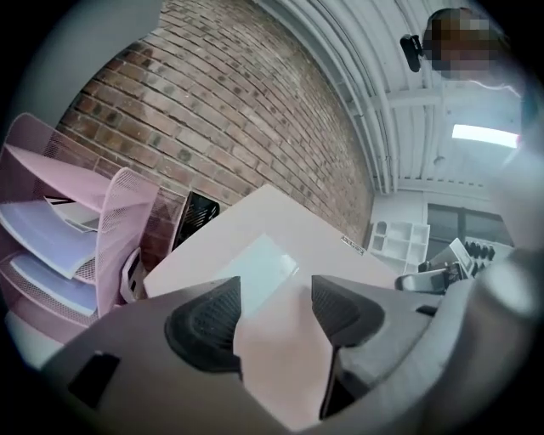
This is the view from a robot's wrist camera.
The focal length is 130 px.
Of pixel 189,166 and pixel 359,234, the camera is closer to pixel 189,166.
Pixel 209,176 has a depth from the camera of 400 millimeters.
Pixel 320,280 sits 80 millimeters from the camera.
